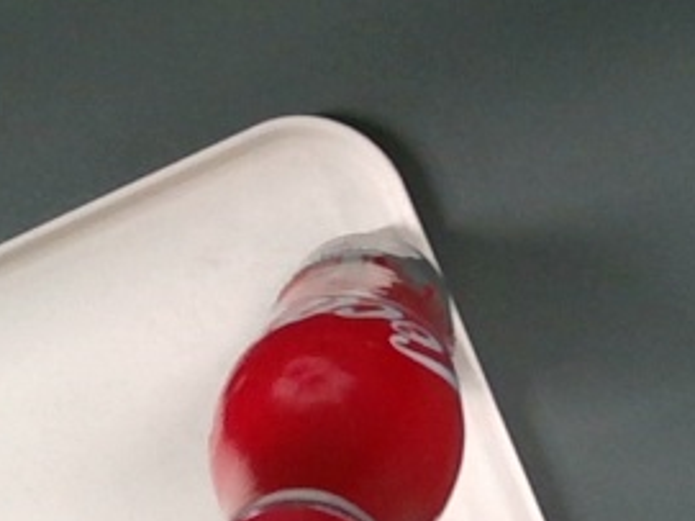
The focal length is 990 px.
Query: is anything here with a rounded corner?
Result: Yes, the pale flat piece has a rounded corner.
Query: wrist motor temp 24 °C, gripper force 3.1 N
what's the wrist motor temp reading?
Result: The wrist motor is at 24 °C.
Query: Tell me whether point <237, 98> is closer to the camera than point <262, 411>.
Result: No.
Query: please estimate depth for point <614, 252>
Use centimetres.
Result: ~30.6 cm.
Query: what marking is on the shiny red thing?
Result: It has curly white script lettering on it.
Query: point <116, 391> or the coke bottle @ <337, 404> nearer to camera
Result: The coke bottle @ <337, 404>.
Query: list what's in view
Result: red bottle, white tray, dark grey surface
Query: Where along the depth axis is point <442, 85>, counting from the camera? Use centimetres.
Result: ~30.7 cm.
